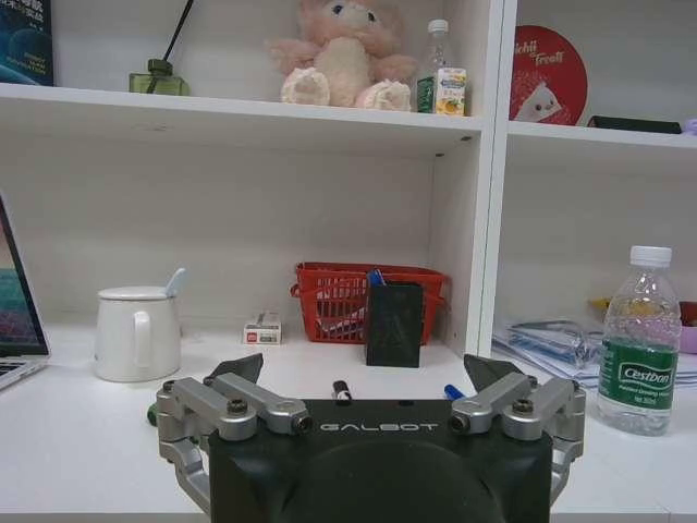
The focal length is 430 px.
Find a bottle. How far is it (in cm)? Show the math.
Pixel: (639, 350)
Edge pixels: (631, 433), (650, 246)
Apparent size = √((650 − 631)² + (433 − 246)²) = 188 px
True size ≈ 17.4 cm
Depth = focal length × true size ÷ apparent size = 430 × 17.4 ÷ 188 = 39.8 cm
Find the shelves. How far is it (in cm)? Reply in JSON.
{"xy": [365, 367], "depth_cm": 54.7}
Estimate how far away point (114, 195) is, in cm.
77.4
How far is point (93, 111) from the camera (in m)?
0.580
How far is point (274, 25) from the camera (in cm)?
76.7
